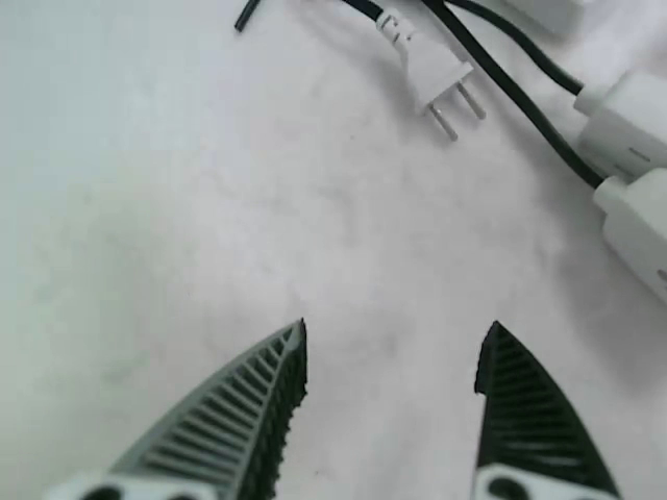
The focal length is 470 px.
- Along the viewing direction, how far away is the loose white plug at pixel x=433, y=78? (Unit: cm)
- 16.8 cm or so.
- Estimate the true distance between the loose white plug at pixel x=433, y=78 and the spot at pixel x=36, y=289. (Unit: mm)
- roughly 170 mm
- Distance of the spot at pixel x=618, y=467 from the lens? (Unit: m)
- Somewhere near 0.136 m.
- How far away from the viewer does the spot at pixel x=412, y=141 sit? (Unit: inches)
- 6.5 in, roughly.
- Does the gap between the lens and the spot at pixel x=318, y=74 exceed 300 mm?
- Nope.
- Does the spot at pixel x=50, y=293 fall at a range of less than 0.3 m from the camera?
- Yep.
